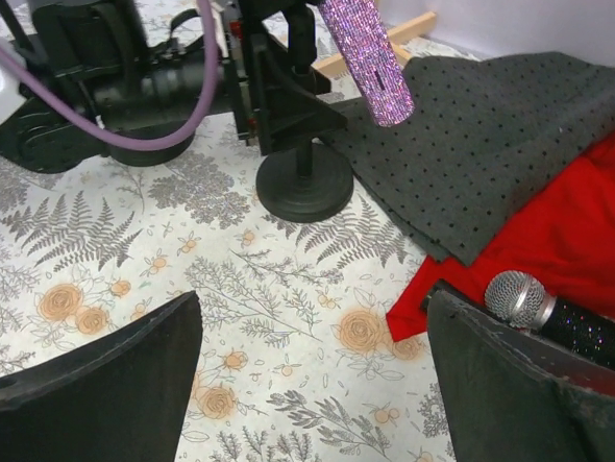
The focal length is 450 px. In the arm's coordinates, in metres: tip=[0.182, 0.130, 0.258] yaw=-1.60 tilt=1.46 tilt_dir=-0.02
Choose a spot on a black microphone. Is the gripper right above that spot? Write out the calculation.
Black microphone: at (518, 300)
Going straight down, the gripper lands at: (319, 444)
Offset right in the picture ≈ 0.170 m
Offset up in the picture ≈ 0.105 m
Picture right, in the arm's axes = (cos(yaw), sin(yaw)) = (cos(-1.60), sin(-1.60)) = (-0.029, -1.000)
Picture up, in the arm's axes = (-sin(yaw), cos(yaw)) = (1.000, -0.029)
Move = offset right · picture right + offset up · picture up = 0.170 · (-0.029, -1.000) + 0.105 · (1.000, -0.029) = (0.100, -0.173) m
New position = tip + move = (0.182, 0.130) + (0.100, -0.173) = (0.282, -0.043) m
Distance to move = √(0.100² + (-0.173)²) = 0.200 m
Lined up (within 0.02 m)? 0.200 ≥ 0.02, so no
